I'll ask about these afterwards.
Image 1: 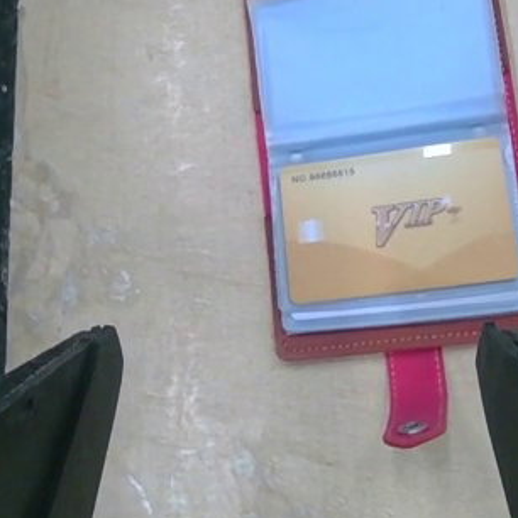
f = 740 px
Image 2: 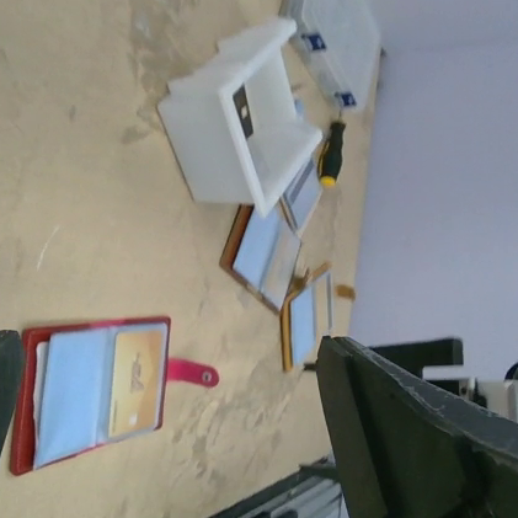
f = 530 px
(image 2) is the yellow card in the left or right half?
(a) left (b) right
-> (a) left
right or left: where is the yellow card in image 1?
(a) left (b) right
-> (b) right
